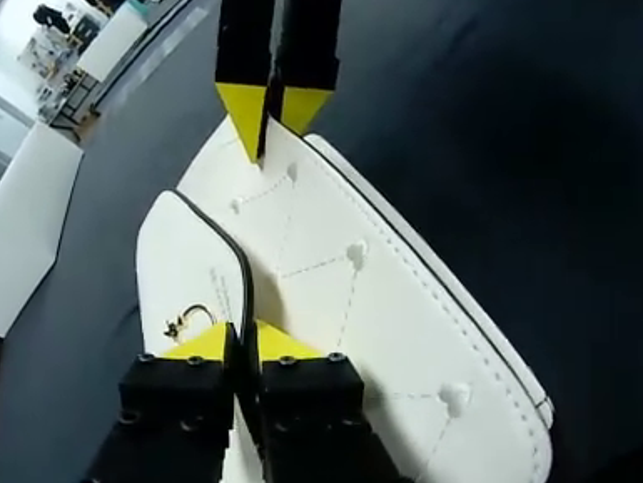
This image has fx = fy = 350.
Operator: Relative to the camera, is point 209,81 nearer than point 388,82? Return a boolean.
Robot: false
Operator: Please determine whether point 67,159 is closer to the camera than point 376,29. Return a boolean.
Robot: false
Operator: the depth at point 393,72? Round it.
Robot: 8 inches
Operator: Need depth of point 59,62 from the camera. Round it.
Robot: 146 inches
